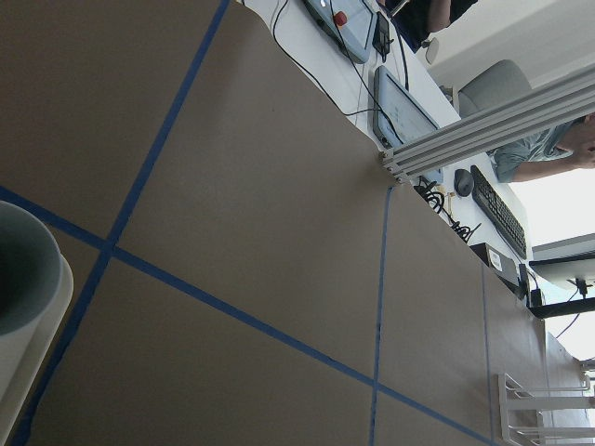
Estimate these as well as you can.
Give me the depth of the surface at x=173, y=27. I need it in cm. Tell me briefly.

Its depth is about 49.1 centimeters.

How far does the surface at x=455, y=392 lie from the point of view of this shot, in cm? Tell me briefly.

75.3 centimeters, roughly.

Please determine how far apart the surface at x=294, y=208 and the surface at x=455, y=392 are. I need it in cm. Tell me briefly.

Around 46.0 centimeters.

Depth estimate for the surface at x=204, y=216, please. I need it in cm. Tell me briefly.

Maybe 45.1 centimeters.

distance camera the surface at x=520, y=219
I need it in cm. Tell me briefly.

That's 175.0 centimeters.

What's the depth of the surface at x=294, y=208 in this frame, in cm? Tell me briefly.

It's about 56.3 centimeters away.

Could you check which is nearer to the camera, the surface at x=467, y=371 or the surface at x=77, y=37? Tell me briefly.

It looks like the surface at x=77, y=37 is nearer.

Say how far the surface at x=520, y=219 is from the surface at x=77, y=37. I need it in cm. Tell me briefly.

approx 175.2 centimeters

